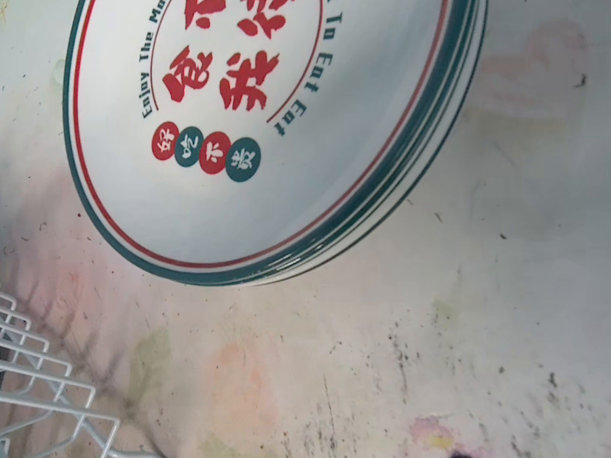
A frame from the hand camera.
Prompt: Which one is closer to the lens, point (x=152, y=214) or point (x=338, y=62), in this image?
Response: point (x=338, y=62)

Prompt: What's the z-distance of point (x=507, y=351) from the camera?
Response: 6.8 in

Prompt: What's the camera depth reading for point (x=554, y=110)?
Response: 6.9 in

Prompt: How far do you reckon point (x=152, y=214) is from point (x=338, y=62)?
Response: 3.9 in

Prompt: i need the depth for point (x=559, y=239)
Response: 6.7 in

